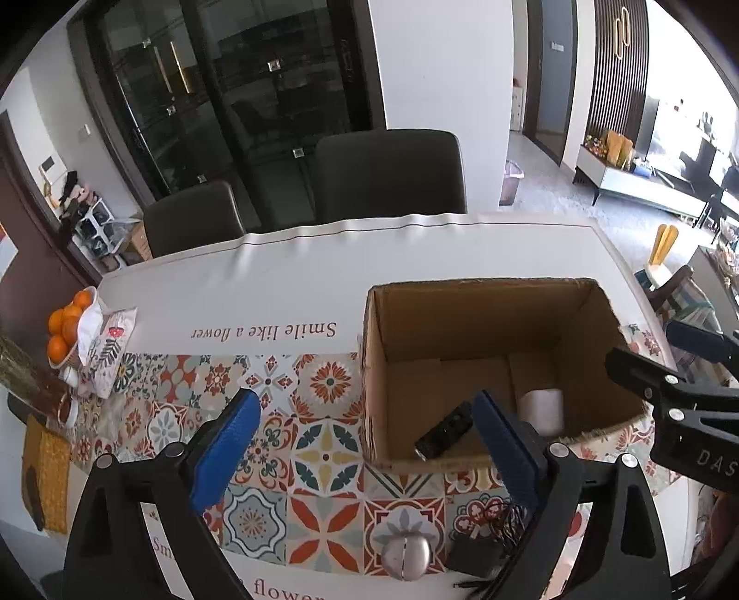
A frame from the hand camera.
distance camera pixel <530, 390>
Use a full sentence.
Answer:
The estimated depth of pixel <530, 390> from the camera is 29.8 centimeters.
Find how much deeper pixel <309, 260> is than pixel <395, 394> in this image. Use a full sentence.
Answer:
In this image, pixel <309, 260> is behind pixel <395, 394> by roughly 17.4 centimeters.
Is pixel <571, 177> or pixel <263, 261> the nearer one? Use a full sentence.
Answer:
In this photo, of pixel <571, 177> and pixel <263, 261>, the one closer to the camera is pixel <263, 261>.
